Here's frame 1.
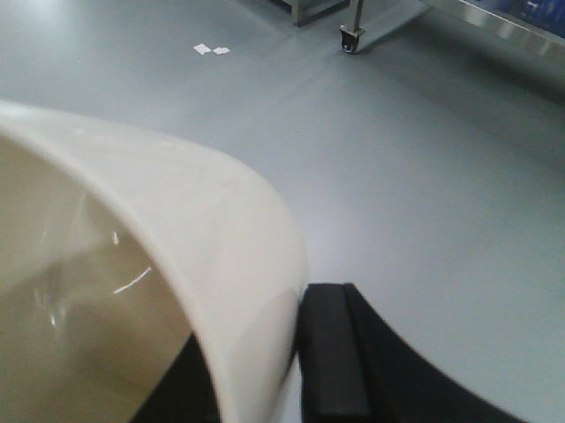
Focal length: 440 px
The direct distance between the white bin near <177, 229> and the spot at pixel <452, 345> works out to 108.9 cm.
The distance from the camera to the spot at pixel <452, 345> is 106.1 cm.
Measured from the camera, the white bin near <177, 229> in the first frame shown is 13.5 cm away.
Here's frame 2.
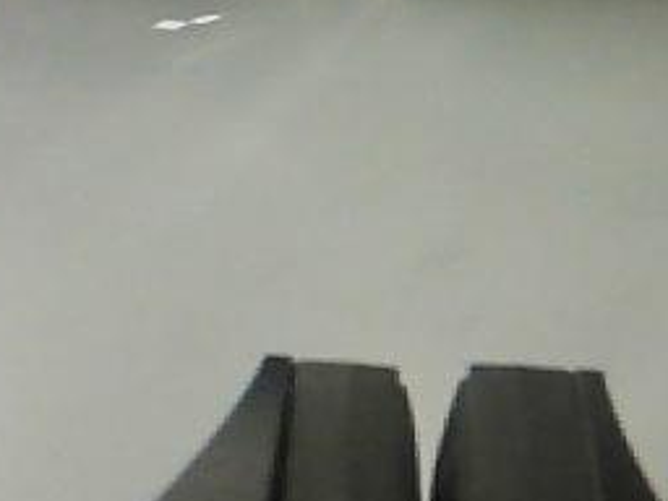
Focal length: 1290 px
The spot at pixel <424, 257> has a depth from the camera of 186.3 cm.
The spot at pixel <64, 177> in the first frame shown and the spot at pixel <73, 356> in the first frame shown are 7.5 cm apart.
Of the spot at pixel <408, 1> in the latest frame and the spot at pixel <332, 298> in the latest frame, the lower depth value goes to the spot at pixel <332, 298> in the latest frame.
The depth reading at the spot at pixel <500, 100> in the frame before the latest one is 162.3 cm.
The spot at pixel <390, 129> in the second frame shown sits 224.7 cm from the camera.
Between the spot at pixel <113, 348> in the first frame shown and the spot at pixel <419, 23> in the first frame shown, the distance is 205.3 cm.
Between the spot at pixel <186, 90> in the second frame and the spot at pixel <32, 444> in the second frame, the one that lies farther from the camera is the spot at pixel <186, 90> in the second frame.
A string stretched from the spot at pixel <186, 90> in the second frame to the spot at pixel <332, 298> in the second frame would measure 83.6 cm.
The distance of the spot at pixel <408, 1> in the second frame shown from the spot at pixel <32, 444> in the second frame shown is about 154.7 cm.
